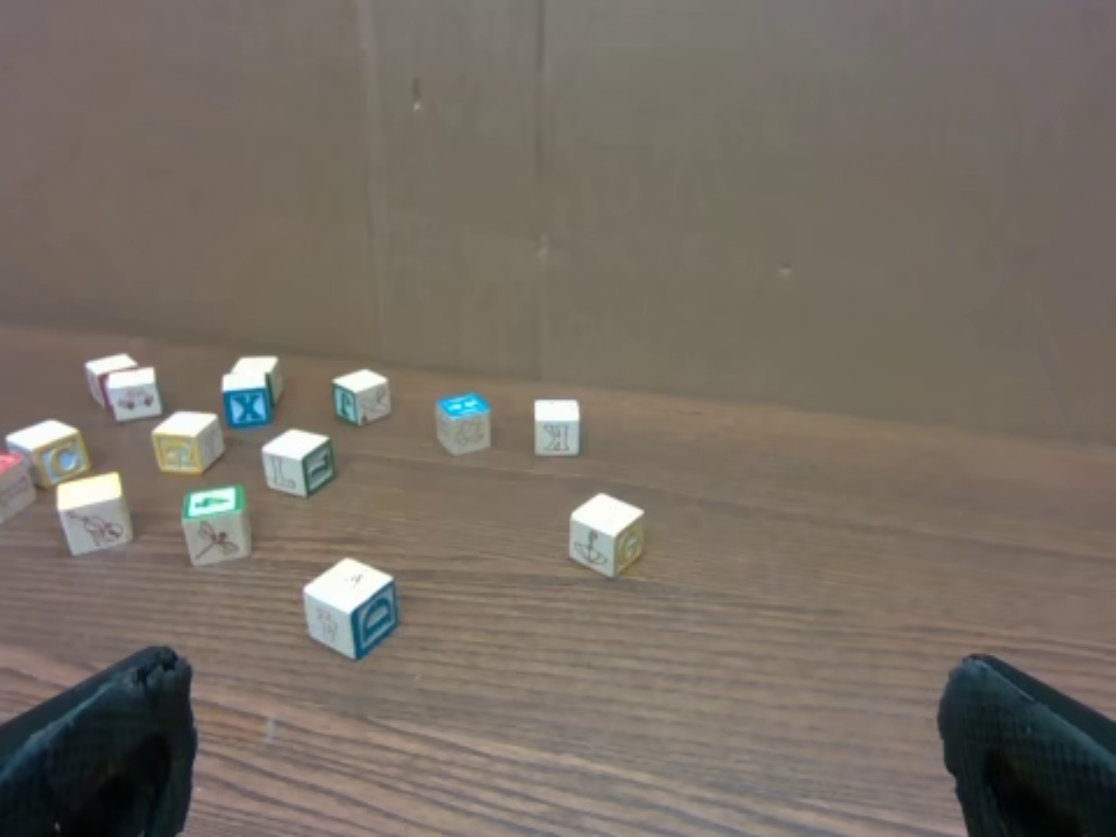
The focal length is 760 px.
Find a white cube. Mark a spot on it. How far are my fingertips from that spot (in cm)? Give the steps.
Where the fingertips would meet: at (582, 692), depth ≈ 9.5 cm
White cube: at (603, 521), depth ≈ 40.6 cm
Ahead = object depth - fingertip depth = 40.6 - 9.5 = 31.1 cm
Right of the fingertips ≈ 1.1 cm
Down from the fingertips ≈ 2.2 cm
Straight-line distance = √(ahead² + right² + down²) = √(31.1² + 1.1² + 2.2²) = 31.2 cm
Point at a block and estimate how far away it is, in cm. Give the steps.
Position in the image: (349, 603)
Opposite edges: (308, 586), (393, 629)
Size in the image = √((393 - 308)² + (629 - 586)²) = 95 px
Real size ≈ 4.4 cm
Distance = focal length × real size / size in the image = 760 × 4.4 / 95 = 35.2 cm
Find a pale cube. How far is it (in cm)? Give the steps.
Position in the image: (215, 514)
Opposite edges: (209, 488), (222, 561)
Size in the image = √((222 - 209)² + (561 - 488)²) = 74 px
Real size ≈ 4.1 cm
Distance = focal length × real size / size in the image = 760 × 4.1 / 74 = 42.1 cm
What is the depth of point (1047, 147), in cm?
50.8
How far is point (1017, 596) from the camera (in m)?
0.404
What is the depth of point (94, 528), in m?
0.413
